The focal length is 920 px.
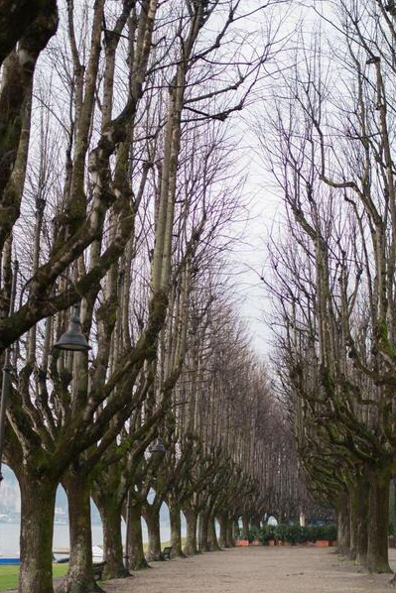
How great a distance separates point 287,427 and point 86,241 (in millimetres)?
67314

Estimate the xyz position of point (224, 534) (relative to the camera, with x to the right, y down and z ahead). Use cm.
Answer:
(180, 1592, 6167)

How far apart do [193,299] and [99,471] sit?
44.7 ft

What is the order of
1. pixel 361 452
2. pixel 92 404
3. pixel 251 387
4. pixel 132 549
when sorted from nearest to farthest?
pixel 92 404 → pixel 361 452 → pixel 132 549 → pixel 251 387

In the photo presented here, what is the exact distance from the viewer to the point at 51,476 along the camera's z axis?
1450 cm

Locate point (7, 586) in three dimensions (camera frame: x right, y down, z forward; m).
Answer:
(-5.29, 8.06, 25.84)

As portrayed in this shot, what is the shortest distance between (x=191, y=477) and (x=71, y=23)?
30.5 metres

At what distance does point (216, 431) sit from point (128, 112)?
35550 mm

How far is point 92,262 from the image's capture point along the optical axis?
1584 cm

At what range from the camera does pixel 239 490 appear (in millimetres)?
59835

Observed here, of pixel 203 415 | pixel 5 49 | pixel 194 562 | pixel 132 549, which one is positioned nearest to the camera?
pixel 5 49

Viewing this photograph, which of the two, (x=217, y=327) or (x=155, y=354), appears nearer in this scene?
(x=155, y=354)

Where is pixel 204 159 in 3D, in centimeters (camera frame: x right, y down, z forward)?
(18, -361, 2397)

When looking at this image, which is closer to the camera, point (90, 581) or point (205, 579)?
point (90, 581)

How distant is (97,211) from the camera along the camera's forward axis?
12144mm

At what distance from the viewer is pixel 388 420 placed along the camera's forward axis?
818 inches

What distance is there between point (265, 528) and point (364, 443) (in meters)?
49.6

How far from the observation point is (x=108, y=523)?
24.6 m

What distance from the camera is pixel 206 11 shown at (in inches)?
612

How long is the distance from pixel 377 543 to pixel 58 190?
12530mm

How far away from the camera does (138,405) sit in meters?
20.6

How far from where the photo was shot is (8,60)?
10.2m

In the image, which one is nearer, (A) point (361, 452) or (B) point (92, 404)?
(B) point (92, 404)
